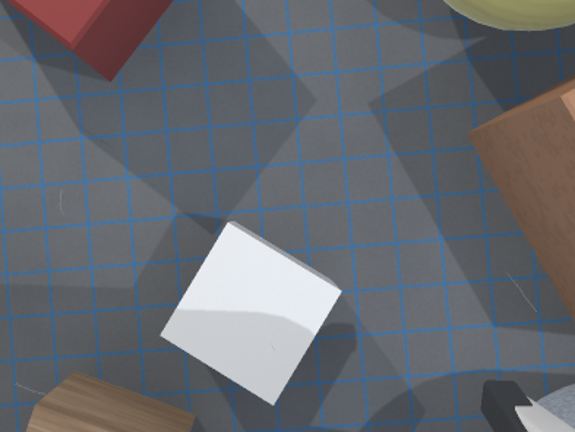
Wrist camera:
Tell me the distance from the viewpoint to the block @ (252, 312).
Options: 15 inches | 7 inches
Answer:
7 inches
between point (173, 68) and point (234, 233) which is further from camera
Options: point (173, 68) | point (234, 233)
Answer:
point (173, 68)
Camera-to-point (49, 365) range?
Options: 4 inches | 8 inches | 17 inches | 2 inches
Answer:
8 inches
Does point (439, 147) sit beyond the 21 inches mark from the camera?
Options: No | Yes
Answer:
No
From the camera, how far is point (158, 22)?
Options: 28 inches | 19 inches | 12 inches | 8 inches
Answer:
8 inches
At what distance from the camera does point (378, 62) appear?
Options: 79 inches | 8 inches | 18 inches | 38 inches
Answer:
8 inches
